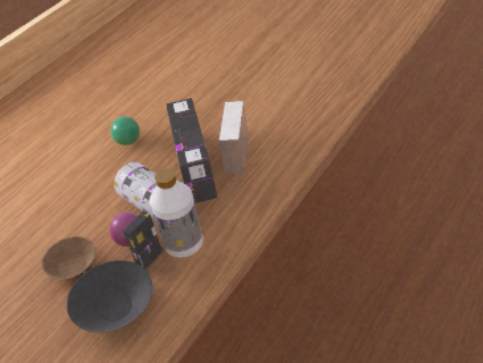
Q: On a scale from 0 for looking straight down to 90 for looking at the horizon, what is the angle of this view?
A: 46°
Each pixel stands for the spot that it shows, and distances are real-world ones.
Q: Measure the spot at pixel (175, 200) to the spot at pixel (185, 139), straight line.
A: 17.5cm
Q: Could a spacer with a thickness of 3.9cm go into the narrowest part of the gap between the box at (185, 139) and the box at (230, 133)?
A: No
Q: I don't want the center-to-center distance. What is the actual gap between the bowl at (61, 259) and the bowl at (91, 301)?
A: 1.5cm
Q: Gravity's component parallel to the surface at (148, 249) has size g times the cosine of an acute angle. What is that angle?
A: 0°
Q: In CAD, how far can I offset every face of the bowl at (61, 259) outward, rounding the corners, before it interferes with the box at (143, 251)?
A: 6.5cm
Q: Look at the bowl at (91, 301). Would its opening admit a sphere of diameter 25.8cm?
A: No
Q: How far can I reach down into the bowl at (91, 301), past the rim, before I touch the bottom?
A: 3.1cm
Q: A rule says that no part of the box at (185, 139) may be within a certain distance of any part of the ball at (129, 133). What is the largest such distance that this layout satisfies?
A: 6.6cm
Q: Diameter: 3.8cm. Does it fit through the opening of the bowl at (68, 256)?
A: Yes
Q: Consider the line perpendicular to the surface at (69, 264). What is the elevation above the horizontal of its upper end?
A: 89°
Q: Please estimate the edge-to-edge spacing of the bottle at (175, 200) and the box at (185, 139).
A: 5.0cm
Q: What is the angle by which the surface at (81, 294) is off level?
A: 41°
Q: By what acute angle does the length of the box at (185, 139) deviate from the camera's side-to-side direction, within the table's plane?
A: 77°
